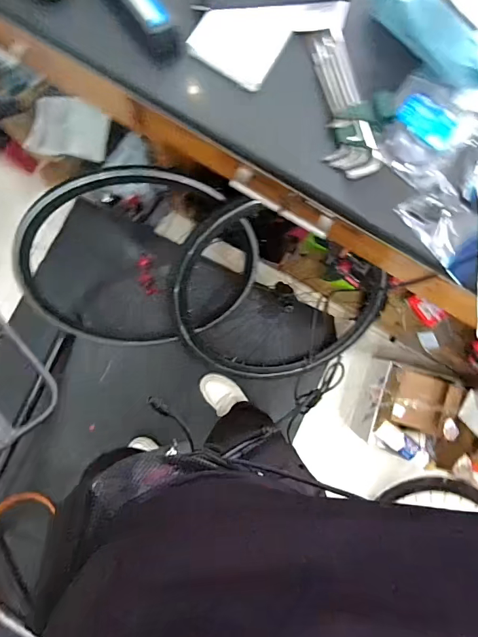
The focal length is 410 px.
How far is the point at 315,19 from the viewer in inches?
21.94

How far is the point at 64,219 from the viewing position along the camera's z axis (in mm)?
1365

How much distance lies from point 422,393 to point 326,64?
944mm

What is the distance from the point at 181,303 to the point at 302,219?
0.588m

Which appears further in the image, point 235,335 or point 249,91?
point 235,335

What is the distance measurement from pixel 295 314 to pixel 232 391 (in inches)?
13.22

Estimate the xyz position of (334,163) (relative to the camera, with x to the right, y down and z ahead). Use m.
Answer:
(0.134, -0.215, 0.558)

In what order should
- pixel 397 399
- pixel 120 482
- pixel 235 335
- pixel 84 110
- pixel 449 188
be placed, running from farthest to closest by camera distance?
pixel 235 335, pixel 397 399, pixel 84 110, pixel 449 188, pixel 120 482

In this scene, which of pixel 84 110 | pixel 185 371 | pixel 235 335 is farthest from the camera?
pixel 185 371

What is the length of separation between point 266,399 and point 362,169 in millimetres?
995

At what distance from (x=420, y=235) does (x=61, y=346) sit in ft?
3.990

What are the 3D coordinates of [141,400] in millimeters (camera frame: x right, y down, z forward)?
(-350, 301, 1543)

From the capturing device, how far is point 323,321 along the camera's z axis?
1.371 m

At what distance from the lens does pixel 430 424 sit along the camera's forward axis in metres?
1.207

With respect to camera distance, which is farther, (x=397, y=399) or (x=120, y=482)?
(x=397, y=399)

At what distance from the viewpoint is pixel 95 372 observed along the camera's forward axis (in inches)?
58.79

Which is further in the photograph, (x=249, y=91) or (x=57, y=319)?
(x=57, y=319)

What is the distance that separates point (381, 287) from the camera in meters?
1.268

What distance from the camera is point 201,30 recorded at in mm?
553

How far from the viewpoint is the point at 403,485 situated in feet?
4.163

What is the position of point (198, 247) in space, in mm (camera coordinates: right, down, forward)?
(-102, -189, 1094)

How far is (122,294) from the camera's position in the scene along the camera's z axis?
4.780ft

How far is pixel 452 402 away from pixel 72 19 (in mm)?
1267
